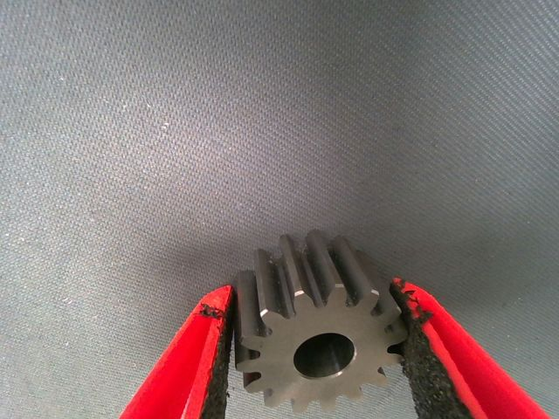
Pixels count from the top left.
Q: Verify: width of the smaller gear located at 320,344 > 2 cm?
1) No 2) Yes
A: 2
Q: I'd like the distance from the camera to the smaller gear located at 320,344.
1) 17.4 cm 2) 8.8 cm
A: 2
